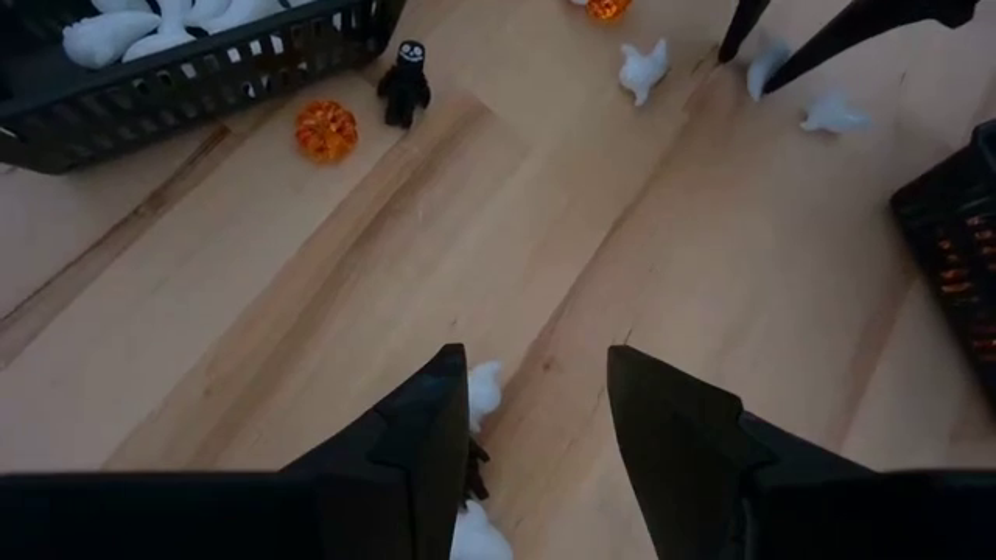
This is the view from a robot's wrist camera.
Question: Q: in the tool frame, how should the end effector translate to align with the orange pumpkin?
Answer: 7.8 centimeters to the left, 4.5 centimeters up

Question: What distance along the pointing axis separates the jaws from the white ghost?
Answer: 5.9 centimeters

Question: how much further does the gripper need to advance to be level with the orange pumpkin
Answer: 10.3 centimeters

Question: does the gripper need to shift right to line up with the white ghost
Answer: no

